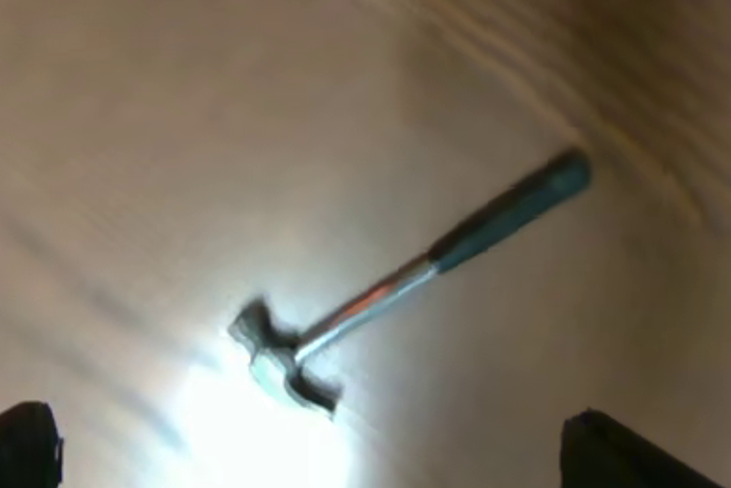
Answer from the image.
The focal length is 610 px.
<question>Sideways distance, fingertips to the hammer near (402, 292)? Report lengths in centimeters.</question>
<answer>Estimate: 4.3 centimeters right.</answer>
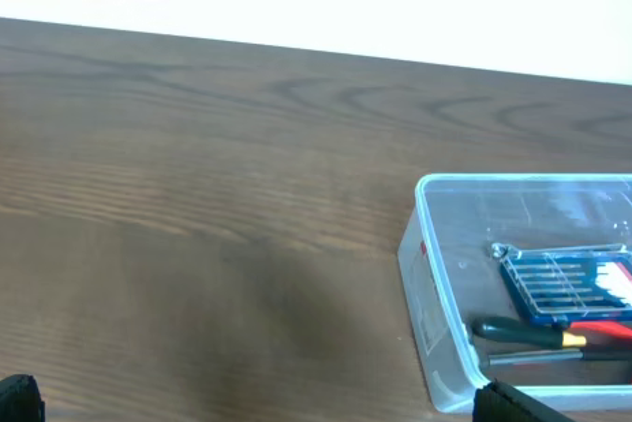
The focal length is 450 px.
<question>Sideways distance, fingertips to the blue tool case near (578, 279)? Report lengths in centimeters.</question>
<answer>Estimate: 30.1 centimeters right.</answer>
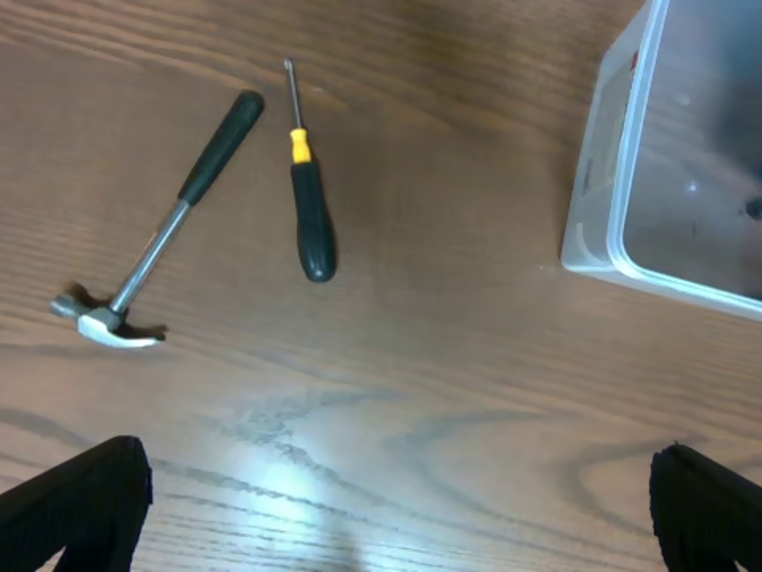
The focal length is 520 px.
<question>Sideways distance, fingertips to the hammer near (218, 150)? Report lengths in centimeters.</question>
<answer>Estimate: 11.9 centimeters left.</answer>
